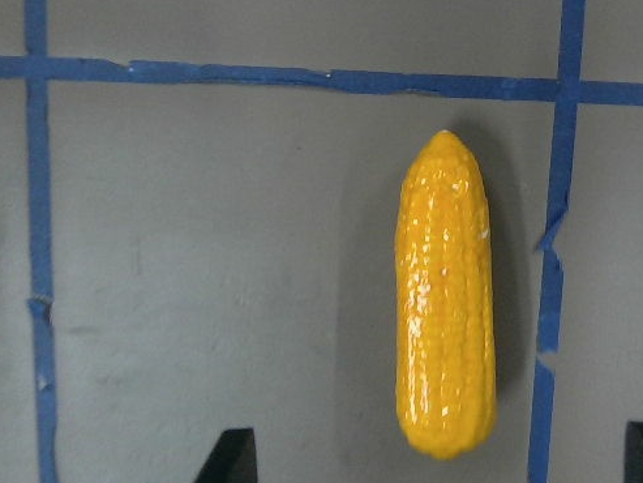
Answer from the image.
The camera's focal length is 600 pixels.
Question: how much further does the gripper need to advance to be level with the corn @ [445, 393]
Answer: 70 mm

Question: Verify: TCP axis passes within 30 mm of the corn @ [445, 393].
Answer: yes

